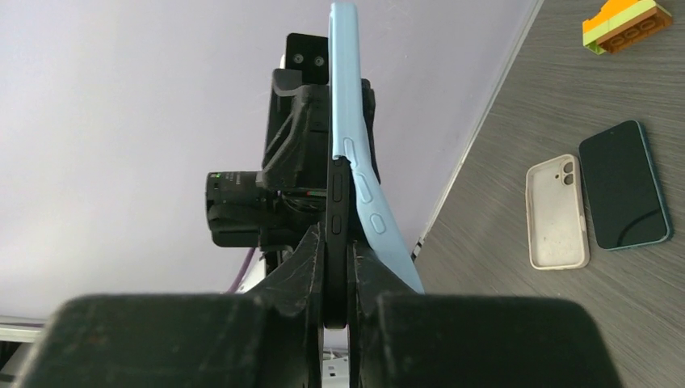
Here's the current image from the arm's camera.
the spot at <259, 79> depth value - 60.6 centimeters
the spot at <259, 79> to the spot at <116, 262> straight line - 44.6 centimeters
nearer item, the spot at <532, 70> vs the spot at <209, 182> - the spot at <209, 182>
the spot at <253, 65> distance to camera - 59.5 centimeters
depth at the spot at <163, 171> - 62.5 centimeters
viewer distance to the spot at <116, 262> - 66.9 centimeters
